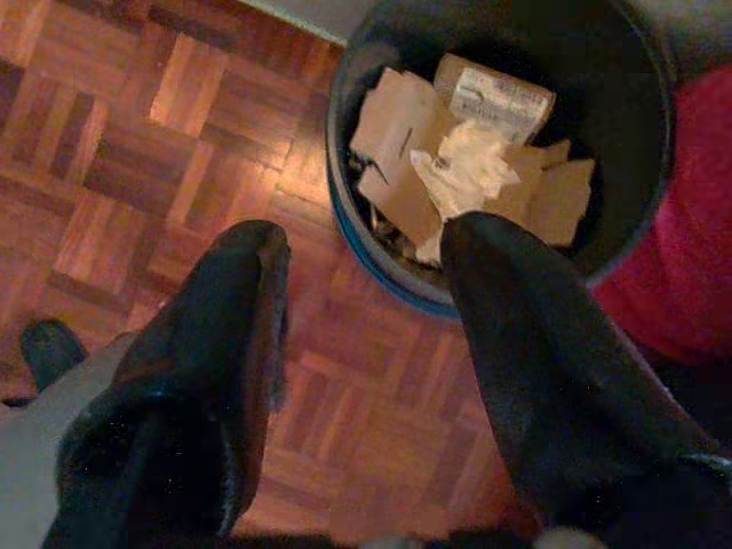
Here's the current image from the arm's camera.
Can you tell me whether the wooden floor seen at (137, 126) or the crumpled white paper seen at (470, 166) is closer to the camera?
the crumpled white paper
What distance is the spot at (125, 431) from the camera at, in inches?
2.5 inches
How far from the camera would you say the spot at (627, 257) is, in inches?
14.8 inches
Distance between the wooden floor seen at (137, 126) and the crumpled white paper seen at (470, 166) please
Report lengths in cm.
46.9 centimeters
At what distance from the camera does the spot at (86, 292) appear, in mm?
665 millimeters
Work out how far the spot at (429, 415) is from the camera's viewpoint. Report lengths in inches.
27.6 inches
